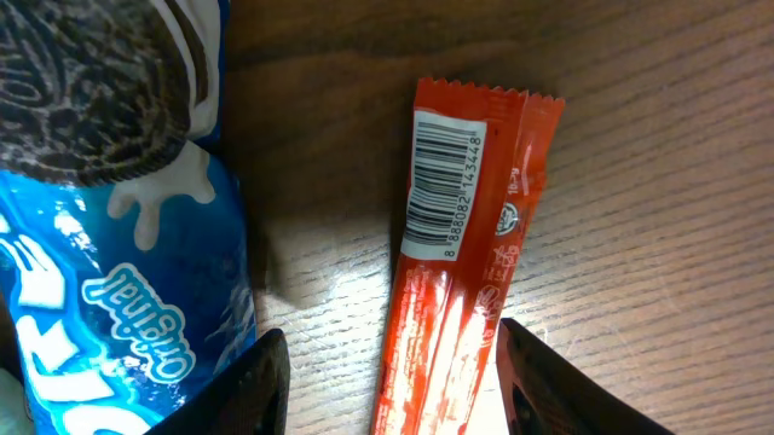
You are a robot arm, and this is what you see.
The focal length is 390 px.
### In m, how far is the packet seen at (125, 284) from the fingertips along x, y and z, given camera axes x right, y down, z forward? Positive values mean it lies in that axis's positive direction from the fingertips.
(-0.045, -0.023, -0.026)

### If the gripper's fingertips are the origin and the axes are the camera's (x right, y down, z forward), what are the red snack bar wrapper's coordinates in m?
(0.022, -0.054, -0.010)

